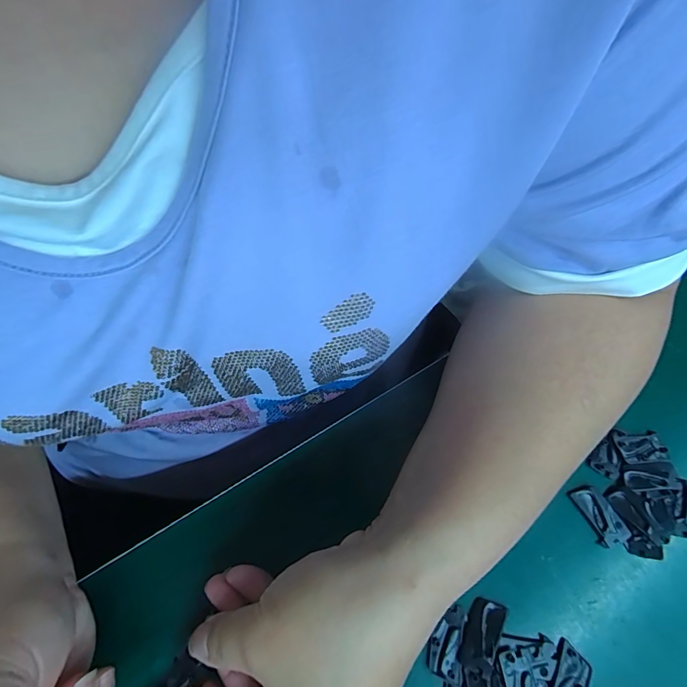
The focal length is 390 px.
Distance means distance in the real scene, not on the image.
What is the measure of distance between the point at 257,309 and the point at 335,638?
129mm

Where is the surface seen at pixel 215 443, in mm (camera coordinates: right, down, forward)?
(-98, 77, 299)

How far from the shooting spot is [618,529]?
22.9cm

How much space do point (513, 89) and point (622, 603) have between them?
0.866ft

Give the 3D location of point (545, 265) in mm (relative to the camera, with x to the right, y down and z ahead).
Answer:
(100, -39, 192)

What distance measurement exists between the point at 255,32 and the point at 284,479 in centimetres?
22.1

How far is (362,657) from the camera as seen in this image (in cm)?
14.2

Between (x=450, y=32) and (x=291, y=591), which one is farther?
(x=291, y=591)

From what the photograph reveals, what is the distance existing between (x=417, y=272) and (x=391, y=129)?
5.8cm

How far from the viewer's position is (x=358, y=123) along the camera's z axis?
12.6cm

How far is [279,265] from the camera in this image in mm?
153

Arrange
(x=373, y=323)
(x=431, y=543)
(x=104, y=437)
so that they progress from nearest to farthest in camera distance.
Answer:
(x=431, y=543), (x=373, y=323), (x=104, y=437)

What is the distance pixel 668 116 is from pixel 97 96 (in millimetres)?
195

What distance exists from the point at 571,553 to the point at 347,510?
5.25 inches

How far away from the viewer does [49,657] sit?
0.500 feet

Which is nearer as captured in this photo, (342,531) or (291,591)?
(291,591)

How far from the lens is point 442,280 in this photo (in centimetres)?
17.7

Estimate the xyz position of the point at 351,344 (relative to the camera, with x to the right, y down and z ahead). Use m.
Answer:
(0.004, 0.000, 0.183)

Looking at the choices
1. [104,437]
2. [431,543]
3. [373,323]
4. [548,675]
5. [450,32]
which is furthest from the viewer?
[104,437]

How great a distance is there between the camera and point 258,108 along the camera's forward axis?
119 mm

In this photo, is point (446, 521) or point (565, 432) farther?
point (565, 432)

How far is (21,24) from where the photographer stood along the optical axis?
11.6 centimetres

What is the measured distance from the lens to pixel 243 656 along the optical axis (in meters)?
0.155
